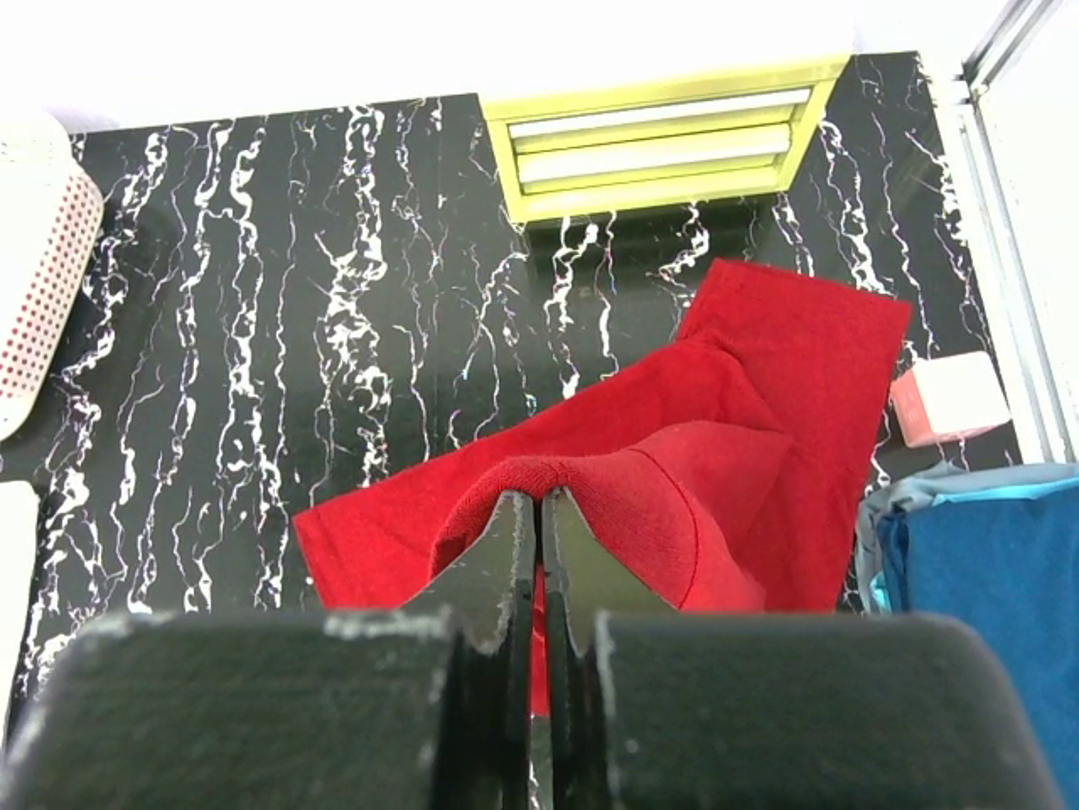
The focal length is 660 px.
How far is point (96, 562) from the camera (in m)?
0.60
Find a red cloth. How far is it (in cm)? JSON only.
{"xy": [784, 355], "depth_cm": 59.9}
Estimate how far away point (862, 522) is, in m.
0.55
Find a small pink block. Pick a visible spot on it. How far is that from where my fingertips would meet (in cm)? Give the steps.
Where the fingertips would meet: pixel (538, 498), depth ≈ 14.9 cm
Small pink block: pixel (950, 397), depth ≈ 51.9 cm
Forward = object depth − fingertip depth = 51.9 − 14.9 = 37.0 cm
Right of the fingertips ≈ 32.2 cm
Down from the fingertips ≈ -3.1 cm
Distance = √(forward² + right² + down²) = √(37.0² + 32.2² + (-3.1)²) = 49.1 cm
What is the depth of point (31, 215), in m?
0.67
